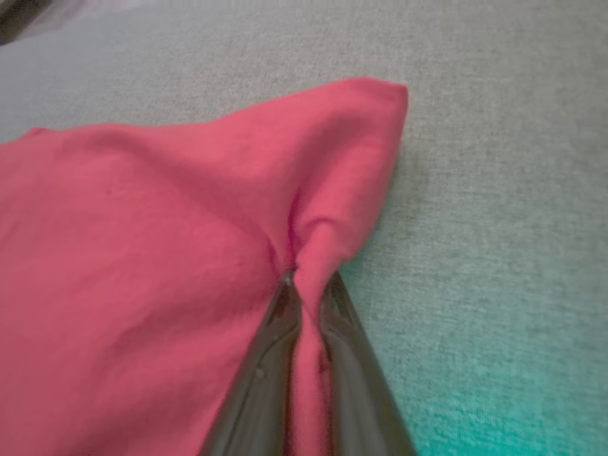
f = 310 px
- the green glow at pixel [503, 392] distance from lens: 0.073 m
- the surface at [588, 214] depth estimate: 0.088 m
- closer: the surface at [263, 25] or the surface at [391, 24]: the surface at [391, 24]
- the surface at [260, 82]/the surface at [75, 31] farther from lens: the surface at [75, 31]
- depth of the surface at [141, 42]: 0.230 m
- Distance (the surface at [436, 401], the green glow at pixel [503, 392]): 0.016 m
